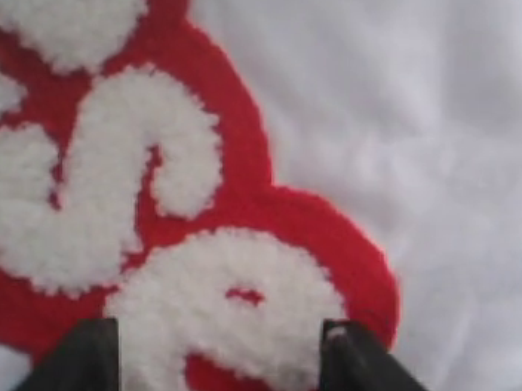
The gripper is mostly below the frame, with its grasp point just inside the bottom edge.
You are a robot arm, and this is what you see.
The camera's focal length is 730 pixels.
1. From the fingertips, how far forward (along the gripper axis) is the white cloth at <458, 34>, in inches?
2.3 in in the pointing direction.
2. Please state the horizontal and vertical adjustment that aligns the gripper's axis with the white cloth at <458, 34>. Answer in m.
Shift 0.050 m to the right and 0.046 m up.
